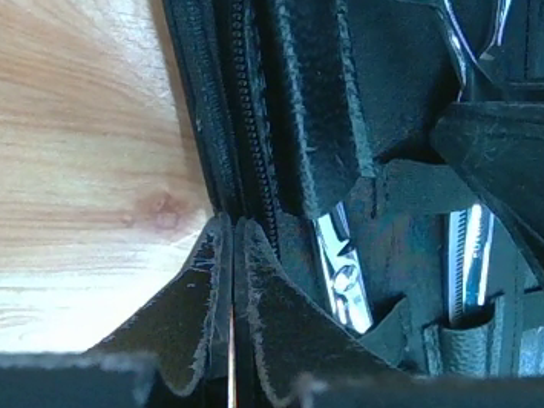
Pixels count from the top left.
Along the camera's viewing axis, the spot at column 255, row 74 is 13.7 centimetres out.
The distance from the camera to the spot at column 138, row 203 is 15.2 centimetres.
The spot at column 449, row 36 has a depth from the camera of 15.3 centimetres.
The spot at column 68, row 126 appears at a camera distance of 13.5 centimetres.
Seen from the camera, the spot at column 449, row 28 lies at a depth of 15.2 centimetres.
Between the spot at column 124, row 95 and the spot at column 379, row 126, the greater distance from the camera belongs to the spot at column 379, row 126.
